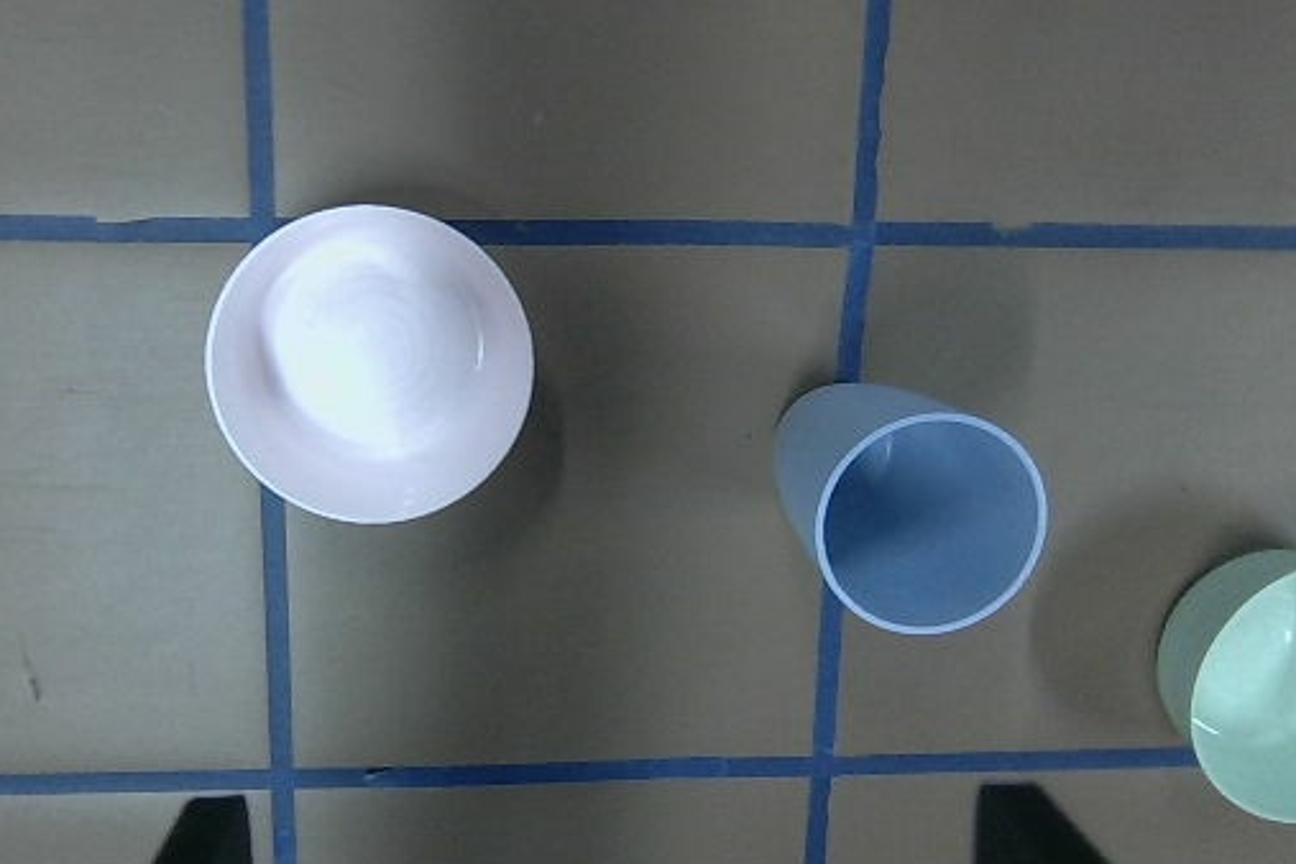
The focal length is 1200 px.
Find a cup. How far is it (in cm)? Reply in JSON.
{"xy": [1241, 642], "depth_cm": 55.3}
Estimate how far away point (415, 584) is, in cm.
51.9
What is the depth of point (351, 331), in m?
0.485
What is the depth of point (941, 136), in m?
0.489
